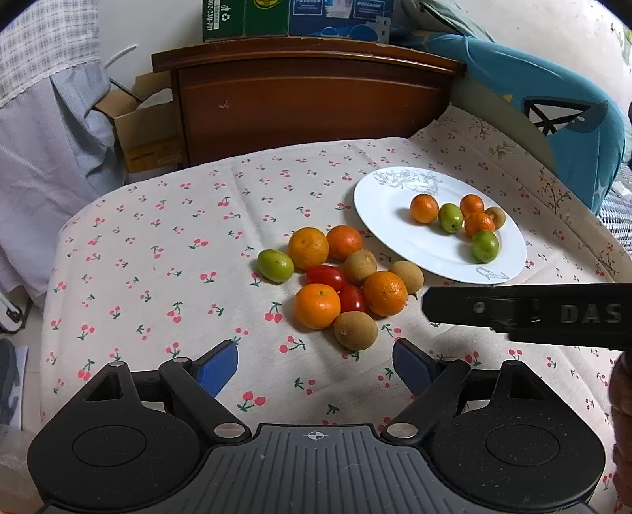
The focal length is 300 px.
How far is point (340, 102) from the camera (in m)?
0.406
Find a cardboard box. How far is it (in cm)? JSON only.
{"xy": [145, 133], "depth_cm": 44.8}
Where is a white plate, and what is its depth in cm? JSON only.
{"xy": [382, 195], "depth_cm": 32.3}
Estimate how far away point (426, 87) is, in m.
0.410
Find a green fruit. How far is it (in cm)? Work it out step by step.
Location: (275, 265)
Endpoints: (257, 257), (292, 274)
Size in pixels = √((292 − 257)² + (274 − 257)²) = 39 px
Real size ≈ 3.0 cm
Depth = focal length × real size / size in pixels = 300 × 3.0 / 39 = 23.1 cm
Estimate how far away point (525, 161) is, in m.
0.322
